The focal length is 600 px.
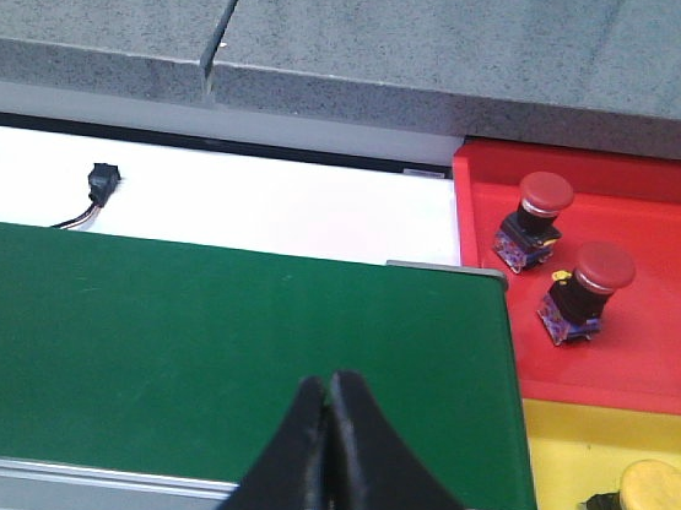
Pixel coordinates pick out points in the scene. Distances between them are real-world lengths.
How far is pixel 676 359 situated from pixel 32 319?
42.6 cm

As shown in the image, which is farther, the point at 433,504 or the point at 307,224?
the point at 307,224

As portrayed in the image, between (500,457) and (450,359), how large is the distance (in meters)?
0.059

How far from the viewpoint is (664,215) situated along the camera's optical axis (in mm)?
540

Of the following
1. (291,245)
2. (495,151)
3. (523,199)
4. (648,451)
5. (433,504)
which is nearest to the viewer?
(433,504)

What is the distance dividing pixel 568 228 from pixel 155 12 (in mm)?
405

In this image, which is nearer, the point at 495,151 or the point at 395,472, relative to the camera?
the point at 395,472

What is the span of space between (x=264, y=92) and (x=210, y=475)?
316 millimetres

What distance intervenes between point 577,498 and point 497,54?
0.357 metres

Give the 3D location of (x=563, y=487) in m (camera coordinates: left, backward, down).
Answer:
(-0.135, -0.368, 0.141)

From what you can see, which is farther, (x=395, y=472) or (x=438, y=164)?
(x=438, y=164)

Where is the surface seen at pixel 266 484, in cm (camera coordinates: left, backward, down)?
(0.9, -7.6, 2.9)

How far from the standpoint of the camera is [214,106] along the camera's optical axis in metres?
0.512

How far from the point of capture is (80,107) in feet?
1.771

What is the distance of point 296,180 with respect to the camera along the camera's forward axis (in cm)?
53.6

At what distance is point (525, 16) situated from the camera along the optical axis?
0.576 meters

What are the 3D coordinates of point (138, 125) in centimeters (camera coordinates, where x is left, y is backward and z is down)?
(18.5, -54.9, -11.8)

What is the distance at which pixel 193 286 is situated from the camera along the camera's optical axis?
1.189 feet

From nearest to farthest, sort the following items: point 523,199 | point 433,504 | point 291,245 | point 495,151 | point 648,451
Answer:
point 433,504
point 648,451
point 523,199
point 291,245
point 495,151

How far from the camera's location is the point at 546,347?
434 mm

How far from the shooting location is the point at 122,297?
35.3cm

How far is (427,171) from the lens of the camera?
1.831 feet

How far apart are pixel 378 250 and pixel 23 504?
294 millimetres
